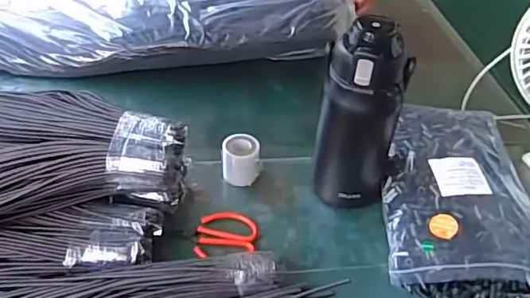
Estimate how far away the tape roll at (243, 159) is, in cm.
65.4
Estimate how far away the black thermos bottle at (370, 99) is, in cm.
57.6
